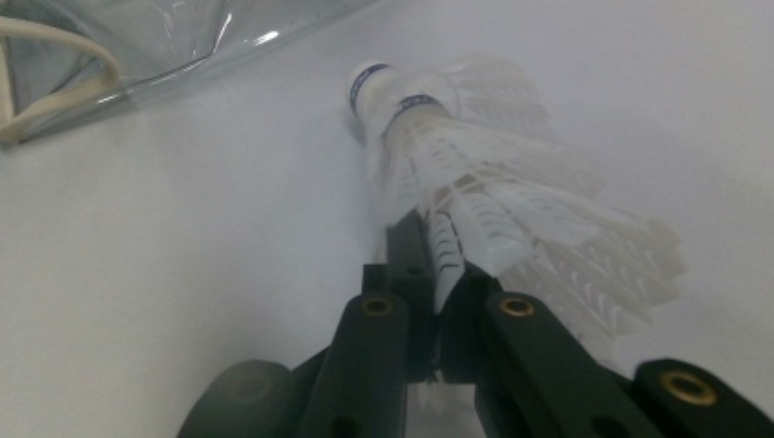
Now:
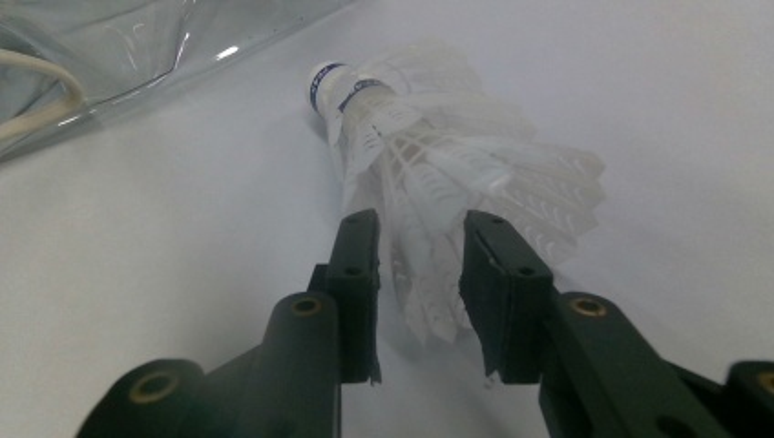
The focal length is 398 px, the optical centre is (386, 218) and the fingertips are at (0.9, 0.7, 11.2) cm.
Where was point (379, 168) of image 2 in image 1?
[422, 194]
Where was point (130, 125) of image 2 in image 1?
[165, 108]
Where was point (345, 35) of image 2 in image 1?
[391, 27]
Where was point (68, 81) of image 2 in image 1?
[106, 59]
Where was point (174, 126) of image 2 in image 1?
[209, 114]
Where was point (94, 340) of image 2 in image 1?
[116, 335]
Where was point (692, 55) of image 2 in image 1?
out of view
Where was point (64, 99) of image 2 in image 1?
[101, 77]
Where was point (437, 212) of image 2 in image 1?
[486, 245]
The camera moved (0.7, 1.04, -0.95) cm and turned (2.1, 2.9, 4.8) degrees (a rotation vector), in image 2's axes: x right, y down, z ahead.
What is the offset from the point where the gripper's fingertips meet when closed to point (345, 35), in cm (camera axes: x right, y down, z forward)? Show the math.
In image 1: (391, 27)
Lens distortion: small
Without the rotation = (391, 27) rotated by (-2.1, -2.9, -4.8) degrees = (356, 45)
Disparity in x = 356 − 345 = 11 px
Pixels from centre = 356 − 386 = -30 px
Depth = (focal length × move right − pixels from centre × move ahead) / disparity = (398 × 0.7 − (-30) × (-0.95)) / 11 = (278.6 − 28.5) / 11 = 250.1 / 11 = 22.7 cm
Right of the camera = (x − centre x) × depth / focal length = (345 − 386) × 22.7 / 398 = -2.3 cm
Down from the camera = (y − centre y) × depth / focal length = (35 − 218) × 22.7 / 398 = -10.4 cm
Offset = (right, down, depth) − fingertips = (-2.3, -10.4, 22.7) − (0.9, 0.7, 11.2) = (-3.2, -11.1, 11.5) cm
Between the fingers? no
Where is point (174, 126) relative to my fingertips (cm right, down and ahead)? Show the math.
In image 1: (209, 114)
Lens distortion: small
Without the rotation = (209, 114) rotated by (-2.1, -2.9, -4.8) degrees = (178, 143)
Disparity in y = 143 − 126 = 17 px
Pixels from centre = 143 − 218 = -75 px
Depth = (focal length × move down − pixels from centre × move ahead) / disparity = (398 × 1.04 − (-75) × (-0.95)) / 17 = (413.92 − 71.25) / 17 = 342.67 / 17 = 20.2 cm
Right of the camera = (x − centre x) × depth / focal length = (174 − 386) × 20.2 / 398 = -10.8 cm
Down from the camera = (y − centre y) × depth / focal length = (126 − 218) × 20.2 / 398 = -4.7 cm
Offset = (right, down, depth) − fingertips = (-10.8, -4.7, 20.2) − (0.9, 0.7, 11.2) = (-11.7, -5.4, 9.0) cm
Between the fingers? no
